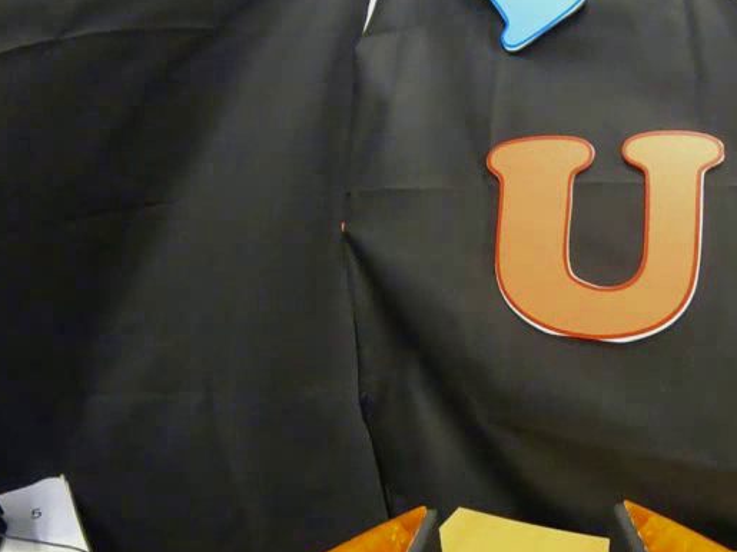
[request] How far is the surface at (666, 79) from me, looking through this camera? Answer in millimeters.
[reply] 444 mm
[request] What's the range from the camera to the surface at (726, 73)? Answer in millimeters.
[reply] 377 mm
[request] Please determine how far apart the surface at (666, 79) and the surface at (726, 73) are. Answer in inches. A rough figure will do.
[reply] 3 in
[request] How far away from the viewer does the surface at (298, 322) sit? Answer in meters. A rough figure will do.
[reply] 0.78 m
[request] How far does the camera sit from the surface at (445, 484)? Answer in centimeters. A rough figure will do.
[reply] 74 cm
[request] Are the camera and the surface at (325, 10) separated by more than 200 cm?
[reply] no
